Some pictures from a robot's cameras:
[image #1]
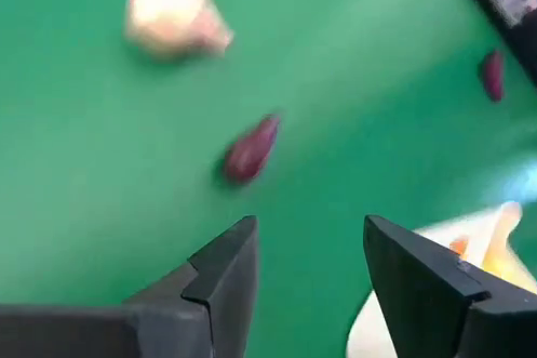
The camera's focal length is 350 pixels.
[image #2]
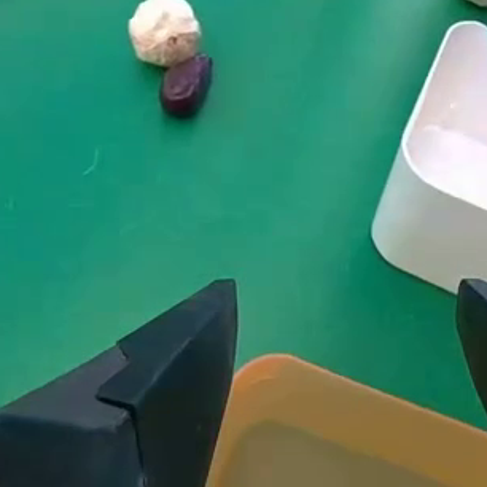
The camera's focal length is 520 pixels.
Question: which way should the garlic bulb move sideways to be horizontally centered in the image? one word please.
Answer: right

